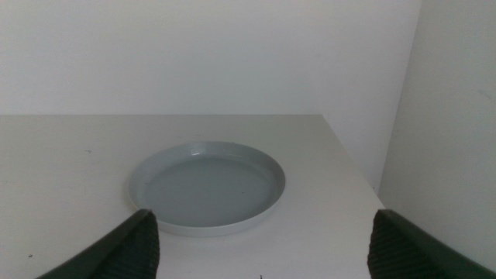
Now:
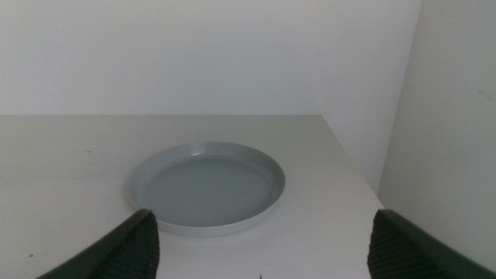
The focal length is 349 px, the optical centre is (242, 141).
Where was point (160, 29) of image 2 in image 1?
[160, 29]
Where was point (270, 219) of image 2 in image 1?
[271, 219]
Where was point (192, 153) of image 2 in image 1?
[192, 153]
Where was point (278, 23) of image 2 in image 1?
[279, 22]
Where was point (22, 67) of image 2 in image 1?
[22, 66]
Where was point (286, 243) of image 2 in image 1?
[286, 244]
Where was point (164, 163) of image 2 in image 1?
[164, 162]
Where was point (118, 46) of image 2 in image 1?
[118, 45]
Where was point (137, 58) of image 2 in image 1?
[137, 57]
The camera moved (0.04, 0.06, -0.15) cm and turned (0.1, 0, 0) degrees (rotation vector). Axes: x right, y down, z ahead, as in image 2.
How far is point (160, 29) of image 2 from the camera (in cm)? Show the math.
In image 1: (160, 29)
Lens distortion: small
Corrected for the turn = (160, 29) rotated by (-0.1, 0, 0) degrees = (160, 30)
Shift in y = 30 − 29 = 1 px, too small to triangulate
Depth by eye ≈ 57.0 cm
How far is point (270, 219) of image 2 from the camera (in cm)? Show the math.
In image 1: (271, 219)
Lens distortion: small
Corrected for the turn = (271, 219) rotated by (-0.1, 0, 0) degrees = (271, 220)
Shift in x = 271 − 270 = 1 px, too small to triangulate
Depth by eye ≈ 38.2 cm
